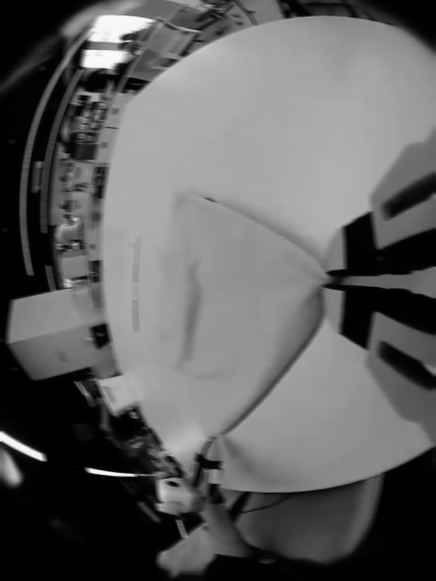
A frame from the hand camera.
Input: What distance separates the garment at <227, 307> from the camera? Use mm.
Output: Roughly 184 millimetres from the viewpoint.
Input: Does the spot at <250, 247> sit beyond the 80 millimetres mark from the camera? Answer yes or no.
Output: yes
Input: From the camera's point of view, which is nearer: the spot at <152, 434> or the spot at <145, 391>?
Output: The spot at <145, 391> is nearer.
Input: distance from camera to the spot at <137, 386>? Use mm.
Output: I'd estimate 783 millimetres.
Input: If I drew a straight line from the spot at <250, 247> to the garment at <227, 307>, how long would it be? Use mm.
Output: Just about 64 millimetres.
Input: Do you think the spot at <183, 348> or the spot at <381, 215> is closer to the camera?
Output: The spot at <381, 215> is closer to the camera.
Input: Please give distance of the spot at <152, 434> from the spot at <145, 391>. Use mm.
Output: That's roughly 881 millimetres.
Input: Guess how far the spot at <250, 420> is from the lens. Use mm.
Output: I'd say 209 millimetres.
